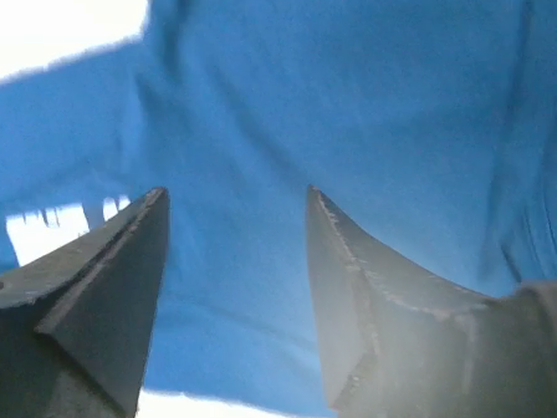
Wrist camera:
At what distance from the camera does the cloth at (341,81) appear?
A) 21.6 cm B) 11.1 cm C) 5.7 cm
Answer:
A
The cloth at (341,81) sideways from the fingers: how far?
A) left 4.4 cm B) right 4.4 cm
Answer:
B
